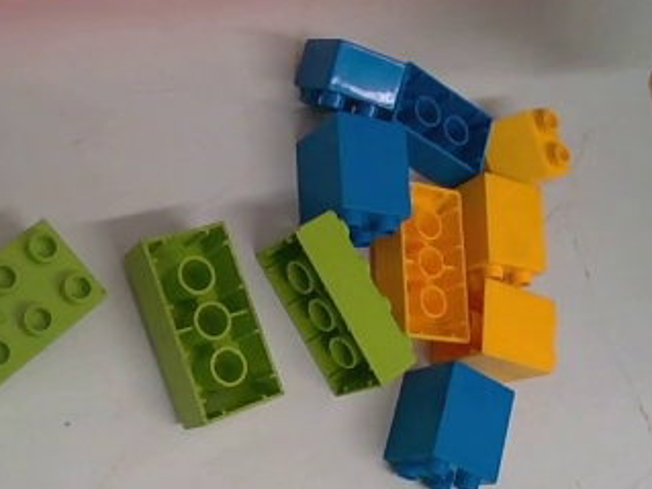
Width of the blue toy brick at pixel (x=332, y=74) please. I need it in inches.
0.9 in
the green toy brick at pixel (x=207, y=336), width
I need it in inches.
1.4 in
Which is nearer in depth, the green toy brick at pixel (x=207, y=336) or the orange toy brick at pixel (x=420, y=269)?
The green toy brick
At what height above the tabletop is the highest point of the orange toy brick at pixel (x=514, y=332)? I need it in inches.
1.3 in
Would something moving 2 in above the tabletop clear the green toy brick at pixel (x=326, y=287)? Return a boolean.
True
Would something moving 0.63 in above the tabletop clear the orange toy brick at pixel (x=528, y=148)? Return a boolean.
False
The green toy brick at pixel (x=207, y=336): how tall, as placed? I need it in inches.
0.9 in
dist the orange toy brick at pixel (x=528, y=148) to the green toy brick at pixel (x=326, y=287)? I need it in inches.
5.2 in
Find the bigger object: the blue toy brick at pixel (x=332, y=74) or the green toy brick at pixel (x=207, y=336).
The green toy brick
